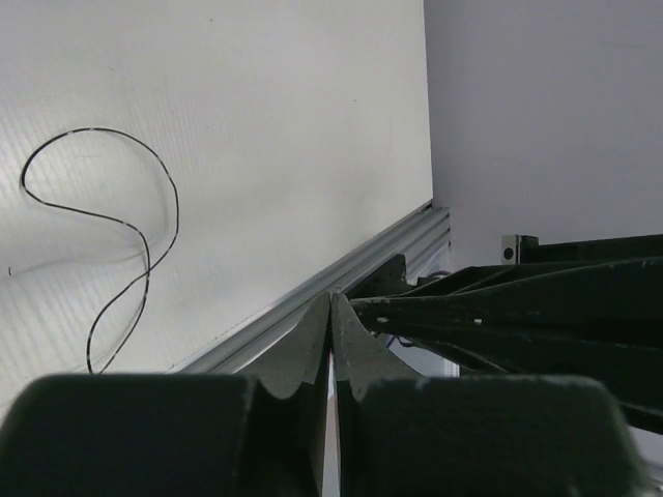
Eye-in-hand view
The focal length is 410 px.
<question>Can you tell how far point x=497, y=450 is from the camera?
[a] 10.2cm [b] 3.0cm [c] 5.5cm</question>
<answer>[b] 3.0cm</answer>
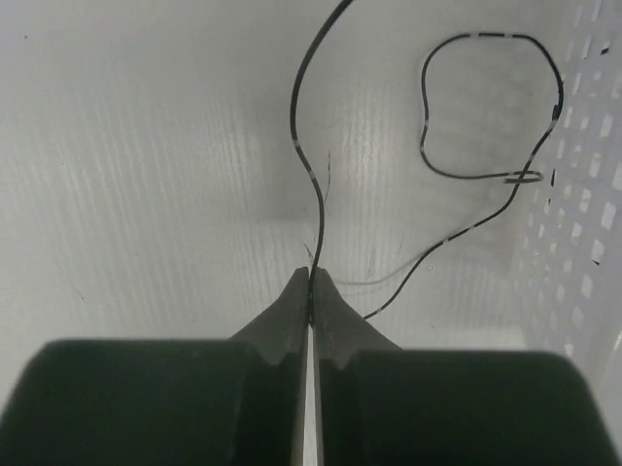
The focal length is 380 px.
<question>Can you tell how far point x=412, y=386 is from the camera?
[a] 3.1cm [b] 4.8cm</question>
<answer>[a] 3.1cm</answer>
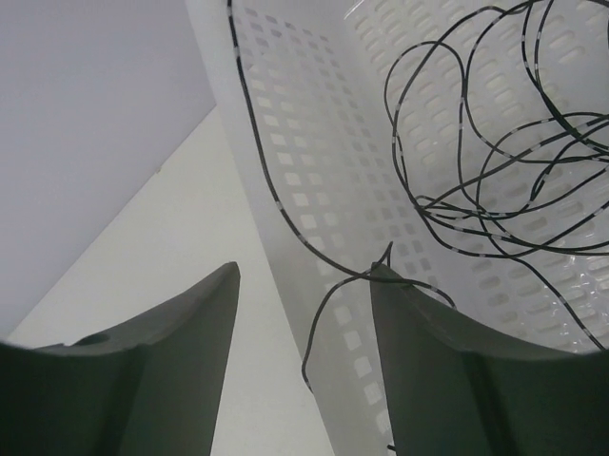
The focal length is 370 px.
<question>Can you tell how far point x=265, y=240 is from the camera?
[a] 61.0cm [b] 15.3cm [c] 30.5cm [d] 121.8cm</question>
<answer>[b] 15.3cm</answer>
